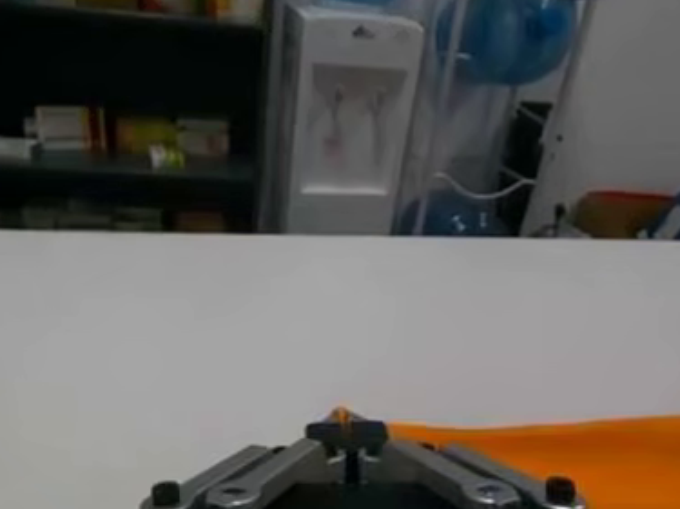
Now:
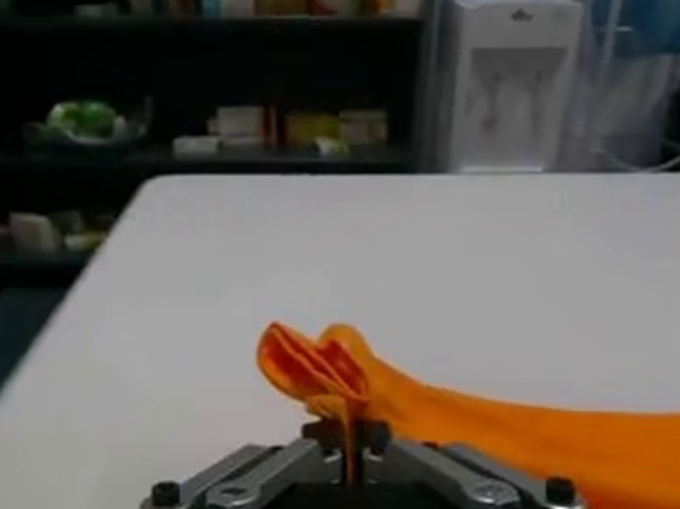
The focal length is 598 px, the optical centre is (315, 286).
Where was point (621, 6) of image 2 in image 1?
[460, 32]
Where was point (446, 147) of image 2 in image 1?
[289, 165]
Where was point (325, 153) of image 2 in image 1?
[158, 164]
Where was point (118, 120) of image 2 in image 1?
out of view
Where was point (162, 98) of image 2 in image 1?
out of view
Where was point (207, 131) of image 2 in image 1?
[23, 132]
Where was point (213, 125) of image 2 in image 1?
[30, 126]
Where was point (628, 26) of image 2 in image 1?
[467, 53]
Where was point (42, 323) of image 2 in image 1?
out of view
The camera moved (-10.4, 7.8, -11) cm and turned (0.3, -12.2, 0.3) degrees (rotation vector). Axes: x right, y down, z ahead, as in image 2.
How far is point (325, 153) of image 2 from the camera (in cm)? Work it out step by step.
In image 1: (158, 164)
Lens distortion: small
Corrected for the turn = (158, 164) rotated by (-0.3, 12.2, -0.3) degrees = (288, 172)
Parallax in x = 288 - 325 = -37 px
Pixels from centre = 288 - 315 = -27 px
Depth = (focal length · move right - pixels from centre · move ahead) / parallax = (598 · (-10.4) - (-27) · (-11)) / (-37) = (-6219.2 - 297) / (-37) = -6516.2 / (-37) = 176.1 cm
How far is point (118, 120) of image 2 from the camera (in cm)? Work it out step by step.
In image 1: out of view, so can't triangulate
Depth ≈ 168.3 cm
